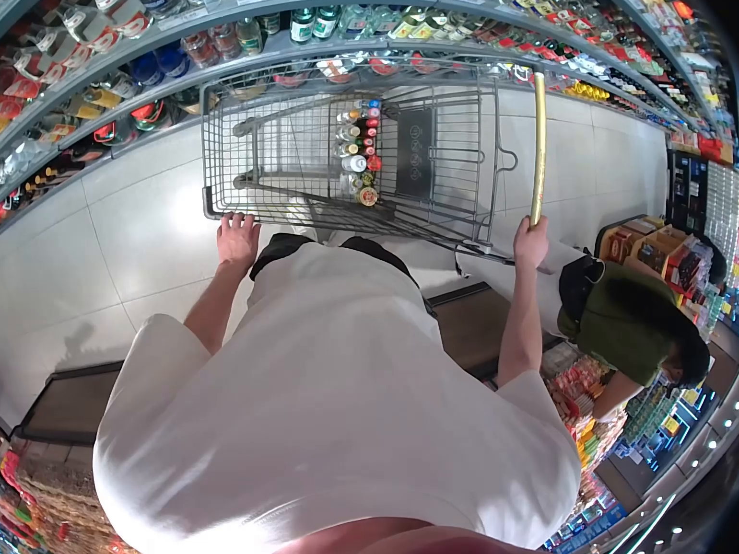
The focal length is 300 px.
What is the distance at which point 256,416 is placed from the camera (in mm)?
185

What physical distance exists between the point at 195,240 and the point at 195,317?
1.00 metres

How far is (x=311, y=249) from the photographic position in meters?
0.57

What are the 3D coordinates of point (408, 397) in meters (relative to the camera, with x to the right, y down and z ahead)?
(0.036, 0.106, 0.245)

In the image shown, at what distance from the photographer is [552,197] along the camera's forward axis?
1612mm

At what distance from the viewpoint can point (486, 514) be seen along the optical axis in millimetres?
147

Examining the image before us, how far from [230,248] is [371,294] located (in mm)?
352

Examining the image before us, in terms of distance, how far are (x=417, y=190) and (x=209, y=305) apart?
2.215 feet

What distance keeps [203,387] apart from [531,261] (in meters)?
0.64

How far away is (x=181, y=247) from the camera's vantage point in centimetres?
119.3

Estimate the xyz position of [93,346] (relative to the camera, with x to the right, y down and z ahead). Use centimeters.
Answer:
(-166.5, 43.9, 116.8)

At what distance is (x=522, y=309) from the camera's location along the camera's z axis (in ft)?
1.70

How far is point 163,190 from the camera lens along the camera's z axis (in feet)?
3.64

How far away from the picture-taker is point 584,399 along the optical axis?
0.87 m

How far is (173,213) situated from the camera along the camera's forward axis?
114.5cm

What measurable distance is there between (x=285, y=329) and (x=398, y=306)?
8.38 inches

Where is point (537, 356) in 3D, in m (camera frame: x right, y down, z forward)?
(0.301, 0.138, 0.450)
